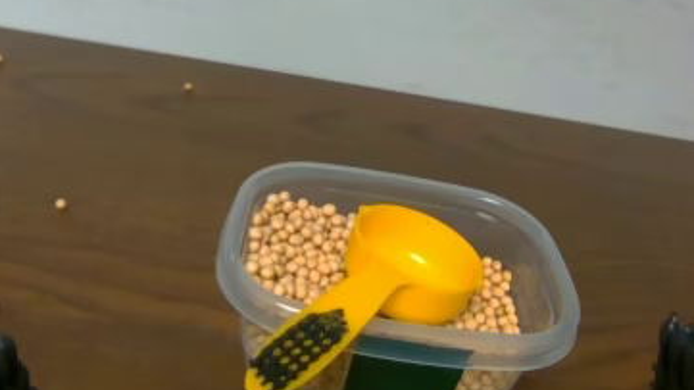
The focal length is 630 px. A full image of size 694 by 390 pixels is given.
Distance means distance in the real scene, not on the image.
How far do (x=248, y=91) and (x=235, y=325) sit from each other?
0.287m

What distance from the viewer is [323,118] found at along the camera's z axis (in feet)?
1.782

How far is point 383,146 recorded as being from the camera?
51.9 centimetres

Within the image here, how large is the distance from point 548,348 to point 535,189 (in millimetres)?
276

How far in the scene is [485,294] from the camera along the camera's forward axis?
31.8cm

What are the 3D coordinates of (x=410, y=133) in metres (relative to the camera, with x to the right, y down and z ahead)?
(0.055, -0.054, 0.549)

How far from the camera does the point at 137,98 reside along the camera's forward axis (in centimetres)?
50.8

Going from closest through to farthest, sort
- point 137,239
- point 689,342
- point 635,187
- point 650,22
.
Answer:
point 689,342
point 137,239
point 635,187
point 650,22

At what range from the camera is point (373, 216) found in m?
0.306

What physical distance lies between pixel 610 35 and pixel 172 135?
41.9cm

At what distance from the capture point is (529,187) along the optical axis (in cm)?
50.9

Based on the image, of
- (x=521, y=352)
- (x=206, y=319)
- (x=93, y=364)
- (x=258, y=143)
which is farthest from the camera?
(x=258, y=143)

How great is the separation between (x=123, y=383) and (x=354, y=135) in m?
0.300

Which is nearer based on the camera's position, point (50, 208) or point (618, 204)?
point (50, 208)

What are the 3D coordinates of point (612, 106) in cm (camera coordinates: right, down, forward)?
(26.8, -9.0, 63.7)

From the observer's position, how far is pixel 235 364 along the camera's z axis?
303mm

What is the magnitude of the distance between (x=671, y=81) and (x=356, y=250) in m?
0.480

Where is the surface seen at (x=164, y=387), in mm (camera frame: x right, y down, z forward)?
(-83, 87, 284)

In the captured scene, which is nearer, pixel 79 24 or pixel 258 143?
pixel 258 143

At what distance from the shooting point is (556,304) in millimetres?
279

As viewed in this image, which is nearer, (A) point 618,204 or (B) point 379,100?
(A) point 618,204

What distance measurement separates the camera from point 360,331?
23.1 cm

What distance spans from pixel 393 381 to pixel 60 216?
0.227 m
